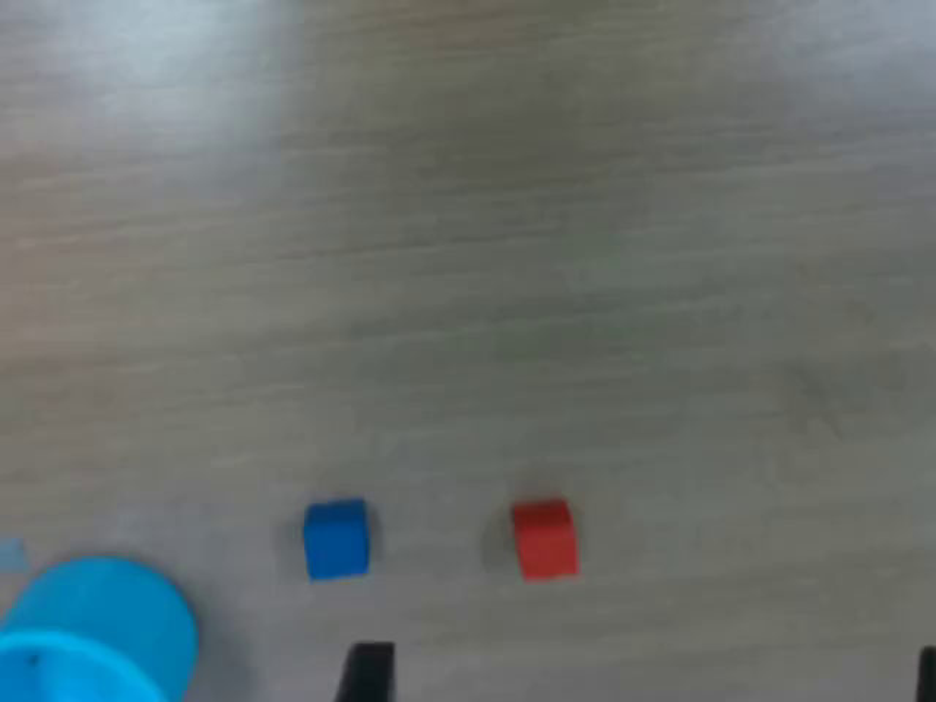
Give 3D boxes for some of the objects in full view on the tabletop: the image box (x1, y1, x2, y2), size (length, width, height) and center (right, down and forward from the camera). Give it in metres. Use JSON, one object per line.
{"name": "blue cube", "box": [303, 499, 370, 581], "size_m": [0.027, 0.027, 0.028], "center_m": [-0.058, 0.081, 0.400]}
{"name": "red cube", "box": [512, 499, 579, 581], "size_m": [0.027, 0.026, 0.026], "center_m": [0.034, 0.084, 0.408]}

